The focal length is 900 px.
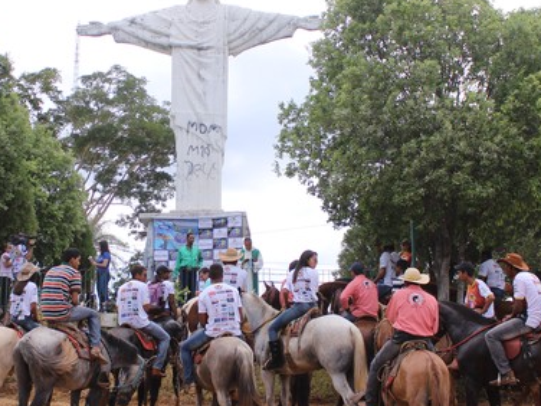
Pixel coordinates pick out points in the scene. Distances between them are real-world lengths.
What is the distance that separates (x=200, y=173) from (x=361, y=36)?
265 inches

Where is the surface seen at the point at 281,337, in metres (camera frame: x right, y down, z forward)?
(0.17, 2.16, 14.46)

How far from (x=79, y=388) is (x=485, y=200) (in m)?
14.5

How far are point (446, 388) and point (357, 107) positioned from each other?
45.9 ft

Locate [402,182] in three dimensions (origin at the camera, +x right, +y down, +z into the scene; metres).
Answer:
(3.44, -0.55, 23.85)

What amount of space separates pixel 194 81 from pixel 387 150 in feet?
18.8

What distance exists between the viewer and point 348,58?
84.6ft

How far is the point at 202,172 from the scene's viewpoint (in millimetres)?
24649

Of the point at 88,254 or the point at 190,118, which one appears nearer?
the point at 190,118

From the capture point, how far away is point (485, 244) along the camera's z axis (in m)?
27.2

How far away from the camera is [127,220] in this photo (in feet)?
148

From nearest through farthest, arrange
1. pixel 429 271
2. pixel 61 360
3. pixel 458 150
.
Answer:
pixel 61 360 → pixel 458 150 → pixel 429 271

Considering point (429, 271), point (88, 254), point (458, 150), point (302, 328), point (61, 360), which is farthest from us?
point (88, 254)

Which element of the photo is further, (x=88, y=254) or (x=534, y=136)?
(x=88, y=254)

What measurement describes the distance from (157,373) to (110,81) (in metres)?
30.5

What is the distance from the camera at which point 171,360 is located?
658 inches

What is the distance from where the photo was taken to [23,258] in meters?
22.6

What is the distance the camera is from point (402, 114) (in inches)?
938

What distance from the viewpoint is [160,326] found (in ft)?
50.6

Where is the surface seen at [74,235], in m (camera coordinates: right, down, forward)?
(-8.40, 1.39, 37.85)

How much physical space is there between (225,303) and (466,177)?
11.4m

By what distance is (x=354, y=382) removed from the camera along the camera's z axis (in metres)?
13.8

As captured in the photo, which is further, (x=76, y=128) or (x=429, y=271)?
(x=76, y=128)
